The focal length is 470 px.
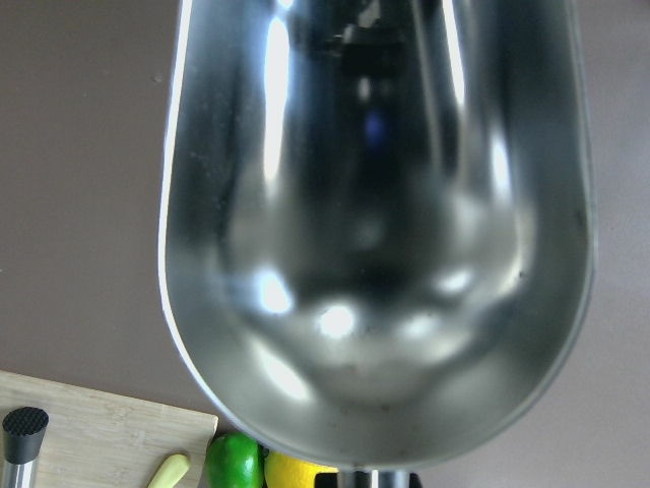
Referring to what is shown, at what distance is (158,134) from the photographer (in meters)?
0.348

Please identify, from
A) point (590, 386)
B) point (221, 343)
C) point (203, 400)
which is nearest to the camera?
point (221, 343)

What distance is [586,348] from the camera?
459 mm

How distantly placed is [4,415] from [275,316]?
358mm

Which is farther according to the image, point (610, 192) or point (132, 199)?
point (610, 192)

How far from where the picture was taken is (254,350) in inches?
6.24

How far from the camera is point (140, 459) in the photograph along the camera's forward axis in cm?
42.4

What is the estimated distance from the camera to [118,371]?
41.0 centimetres

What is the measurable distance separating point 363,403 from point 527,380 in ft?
0.200

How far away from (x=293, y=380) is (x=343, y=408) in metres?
0.019

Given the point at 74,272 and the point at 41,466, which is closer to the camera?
the point at 74,272

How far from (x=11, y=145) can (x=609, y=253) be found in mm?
499

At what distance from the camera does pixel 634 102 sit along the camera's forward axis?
1.247ft

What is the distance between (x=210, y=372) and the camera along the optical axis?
0.477 ft

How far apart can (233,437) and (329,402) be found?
31.3 cm

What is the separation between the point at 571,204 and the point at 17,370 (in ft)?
1.429

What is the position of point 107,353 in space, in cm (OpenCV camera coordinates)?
(-18.8, 9.5, 40.3)

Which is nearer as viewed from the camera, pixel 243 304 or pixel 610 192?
pixel 243 304

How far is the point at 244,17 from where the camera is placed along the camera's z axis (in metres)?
0.184

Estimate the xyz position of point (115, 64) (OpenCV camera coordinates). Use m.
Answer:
(-0.148, -0.124, 0.328)

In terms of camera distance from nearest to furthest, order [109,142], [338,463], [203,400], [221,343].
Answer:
[338,463]
[221,343]
[109,142]
[203,400]

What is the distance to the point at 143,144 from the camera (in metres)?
0.349

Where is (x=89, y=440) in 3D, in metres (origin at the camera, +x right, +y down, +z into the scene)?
(-0.207, 0.174, 0.411)
